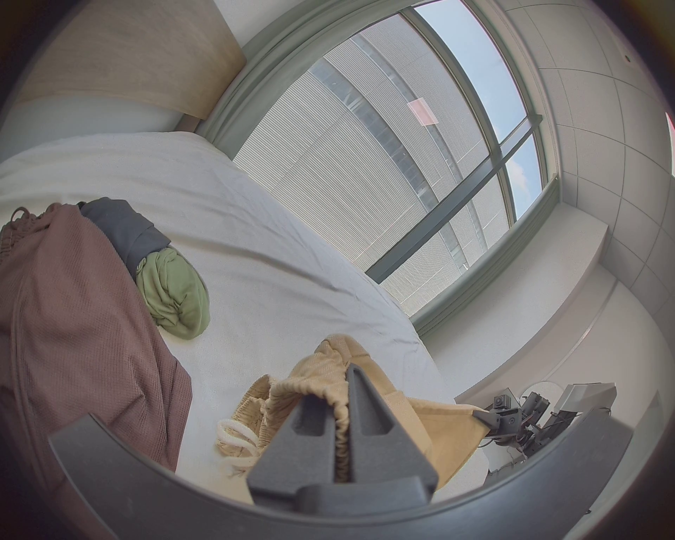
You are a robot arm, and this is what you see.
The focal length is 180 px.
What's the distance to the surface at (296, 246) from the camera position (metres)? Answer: 0.704
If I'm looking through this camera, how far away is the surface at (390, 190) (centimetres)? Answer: 124.9
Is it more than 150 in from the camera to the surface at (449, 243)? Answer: No.
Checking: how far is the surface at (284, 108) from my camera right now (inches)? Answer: 32.4
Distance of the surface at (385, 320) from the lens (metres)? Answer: 0.922
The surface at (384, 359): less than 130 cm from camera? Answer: Yes.
